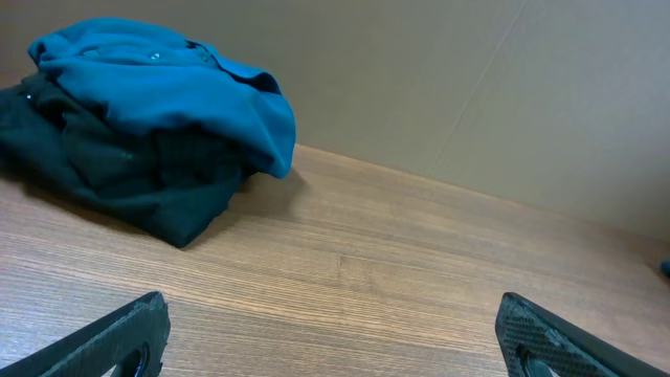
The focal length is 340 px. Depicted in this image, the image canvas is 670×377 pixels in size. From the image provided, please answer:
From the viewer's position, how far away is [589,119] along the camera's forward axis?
1.991ft

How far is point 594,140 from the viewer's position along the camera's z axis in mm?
628

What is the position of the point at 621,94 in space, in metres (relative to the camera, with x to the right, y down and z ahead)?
(0.496, -0.164, 0.584)

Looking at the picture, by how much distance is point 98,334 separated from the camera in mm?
69

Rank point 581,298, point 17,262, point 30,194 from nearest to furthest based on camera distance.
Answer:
point 17,262 → point 30,194 → point 581,298

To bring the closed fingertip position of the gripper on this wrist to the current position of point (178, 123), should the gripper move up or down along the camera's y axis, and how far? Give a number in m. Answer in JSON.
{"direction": "up", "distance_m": 0.094}

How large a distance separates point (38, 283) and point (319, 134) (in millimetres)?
439

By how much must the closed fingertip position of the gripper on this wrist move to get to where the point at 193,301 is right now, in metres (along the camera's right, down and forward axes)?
(-0.118, 0.060, 0.187)

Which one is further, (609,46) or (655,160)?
(655,160)

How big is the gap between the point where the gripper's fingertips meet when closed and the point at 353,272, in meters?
0.28

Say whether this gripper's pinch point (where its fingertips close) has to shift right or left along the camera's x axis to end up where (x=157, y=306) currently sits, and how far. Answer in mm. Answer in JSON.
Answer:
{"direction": "left", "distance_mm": 46}

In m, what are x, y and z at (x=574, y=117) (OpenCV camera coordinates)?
(0.428, -0.128, 0.604)

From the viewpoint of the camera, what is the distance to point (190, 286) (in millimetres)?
293

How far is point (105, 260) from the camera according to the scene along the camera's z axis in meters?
0.29

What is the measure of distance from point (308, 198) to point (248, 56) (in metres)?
0.25

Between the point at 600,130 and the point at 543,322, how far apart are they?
71.1cm

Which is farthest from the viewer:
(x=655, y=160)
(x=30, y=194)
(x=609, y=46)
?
(x=655, y=160)

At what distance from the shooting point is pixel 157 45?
398mm

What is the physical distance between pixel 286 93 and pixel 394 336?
0.41 meters

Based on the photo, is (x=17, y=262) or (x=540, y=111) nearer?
(x=17, y=262)

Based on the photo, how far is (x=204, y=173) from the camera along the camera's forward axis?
13.82 inches

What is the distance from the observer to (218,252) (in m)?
0.34

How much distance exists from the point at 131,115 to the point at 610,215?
0.89m

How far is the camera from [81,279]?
0.877 feet

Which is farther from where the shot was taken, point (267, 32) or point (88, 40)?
point (267, 32)

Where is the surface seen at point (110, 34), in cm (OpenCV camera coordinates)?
(-25.2, -17.3, 37.5)

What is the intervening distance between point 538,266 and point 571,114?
0.29 meters
